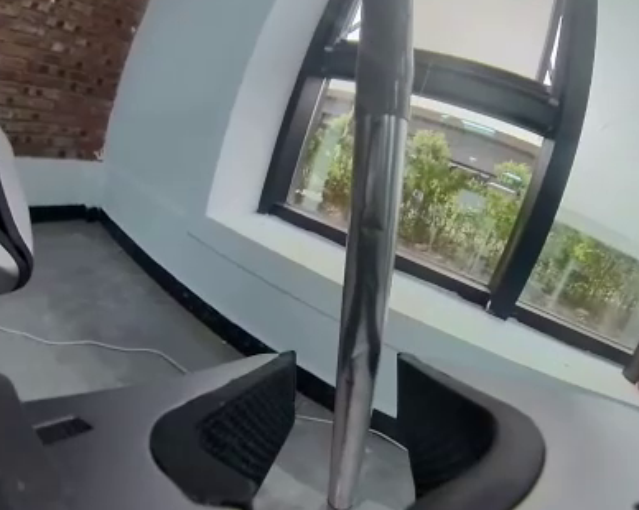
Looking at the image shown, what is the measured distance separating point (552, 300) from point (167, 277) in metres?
1.402

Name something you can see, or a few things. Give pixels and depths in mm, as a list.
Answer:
- upright broom (364, 234): 99 mm

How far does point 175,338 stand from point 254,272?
0.359 metres

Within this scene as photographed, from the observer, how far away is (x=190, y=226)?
80.8 cm

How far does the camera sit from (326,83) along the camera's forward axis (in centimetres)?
88.1

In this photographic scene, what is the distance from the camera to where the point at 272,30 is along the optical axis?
1.969 ft

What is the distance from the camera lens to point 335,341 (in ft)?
2.051

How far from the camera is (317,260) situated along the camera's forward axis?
27.14 inches

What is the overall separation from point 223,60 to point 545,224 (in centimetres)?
110.8

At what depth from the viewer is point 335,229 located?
89.0 cm

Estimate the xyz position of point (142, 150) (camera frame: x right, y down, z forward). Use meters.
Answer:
(-0.772, -0.434, 0.924)

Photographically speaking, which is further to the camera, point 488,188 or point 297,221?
point 297,221

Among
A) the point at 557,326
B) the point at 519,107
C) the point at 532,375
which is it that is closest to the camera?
the point at 532,375

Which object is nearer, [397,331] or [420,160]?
[397,331]

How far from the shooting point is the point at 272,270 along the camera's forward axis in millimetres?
674

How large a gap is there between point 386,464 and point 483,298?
0.556m

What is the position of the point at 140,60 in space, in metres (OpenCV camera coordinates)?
(-0.928, -0.952, 0.919)

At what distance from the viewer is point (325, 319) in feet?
2.056
